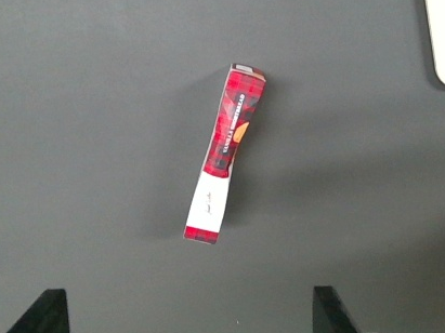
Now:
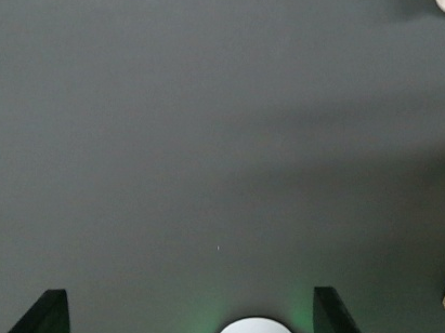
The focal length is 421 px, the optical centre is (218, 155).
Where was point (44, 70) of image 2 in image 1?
[58, 159]
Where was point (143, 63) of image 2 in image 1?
[156, 148]
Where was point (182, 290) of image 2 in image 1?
out of view
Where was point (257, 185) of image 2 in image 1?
[273, 259]
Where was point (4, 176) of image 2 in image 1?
[18, 263]
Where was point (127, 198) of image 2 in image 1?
[143, 278]
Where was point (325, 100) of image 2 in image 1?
[336, 173]
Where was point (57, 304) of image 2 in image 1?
on the gripper
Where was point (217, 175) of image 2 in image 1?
[232, 252]
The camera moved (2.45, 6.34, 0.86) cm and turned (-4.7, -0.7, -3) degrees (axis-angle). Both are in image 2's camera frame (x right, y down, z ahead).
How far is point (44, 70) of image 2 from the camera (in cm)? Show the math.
Same point in image 1: (58, 159)
Lens distortion: small
Corrected for the turn = (58, 159) rotated by (4.7, 0.7, 3) degrees = (64, 116)
Shift in y = 116 - 70 = 46 px
Pixels from centre = 116 - 155 = -39 px
Depth = (focal length · move down - pixels from centre · move ahead) / shift = (421 · 6.34 - (-39) · 0.86) / 46 = (2669.14 - (-33.54)) / 46 = 2702.68 / 46 = 58.8 cm
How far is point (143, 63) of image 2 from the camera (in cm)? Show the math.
Same point in image 1: (156, 148)
Lens distortion: small
Corrected for the turn = (156, 148) rotated by (4.7, 0.7, 3) degrees = (162, 110)
Shift in y = 110 - 63 = 47 px
Pixels from centre = 110 - 155 = -45 px
Depth = (focal length · move down - pixels from centre · move ahead) / shift = (421 · 6.34 - (-45) · 0.86) / 47 = (2669.14 - (-38.7)) / 47 = 2707.84 / 47 = 57.6 cm
